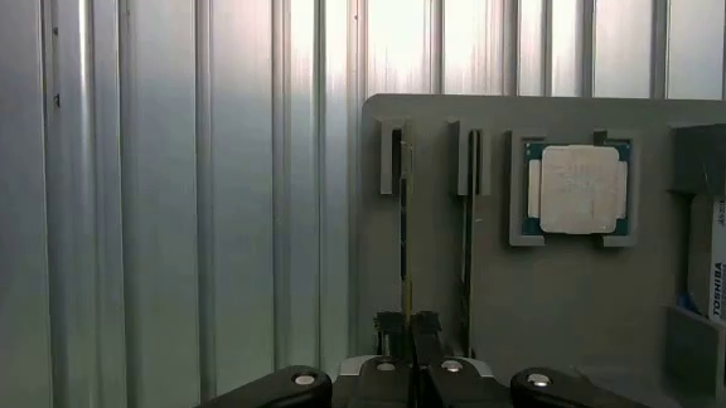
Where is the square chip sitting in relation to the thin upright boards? The chip sits in the grey holder, to the right of the thin upright boards.
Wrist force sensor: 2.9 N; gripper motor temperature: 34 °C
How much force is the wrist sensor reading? The wrist force sensor is reading 2.9 N.
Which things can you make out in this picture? A CPU chip, thin upright boards, a grey holder, a Toshiba-labelled item, gripper fingers and ridged metal.
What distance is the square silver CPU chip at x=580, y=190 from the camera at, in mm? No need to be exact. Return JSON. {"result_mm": 241}
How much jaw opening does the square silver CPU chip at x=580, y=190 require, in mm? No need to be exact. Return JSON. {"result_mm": 39}
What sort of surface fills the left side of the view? It is a ridged, silvery metal surface that looks like corrugated sheeting.
